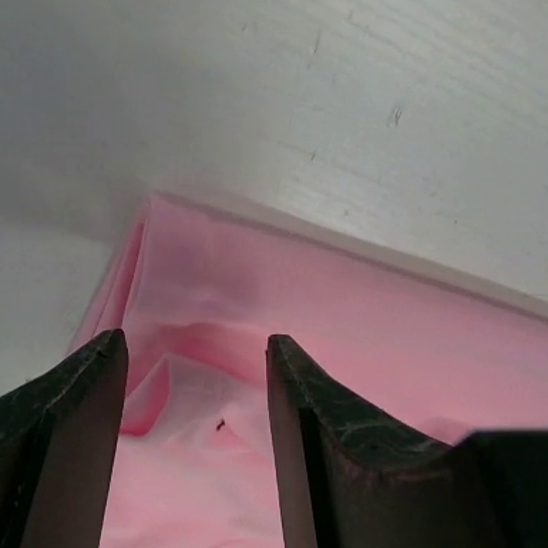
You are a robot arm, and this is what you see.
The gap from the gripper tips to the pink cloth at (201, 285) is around 22 mm.
